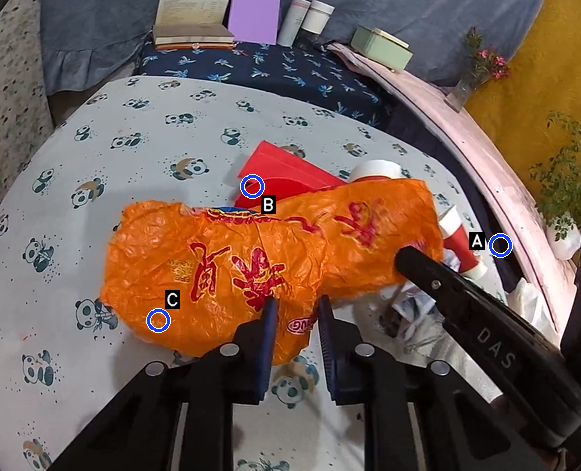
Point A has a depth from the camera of 19.2 inches.
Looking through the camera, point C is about 4.2 inches away.
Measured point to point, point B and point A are 26.1 inches apart.
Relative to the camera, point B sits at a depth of 7.1 inches.
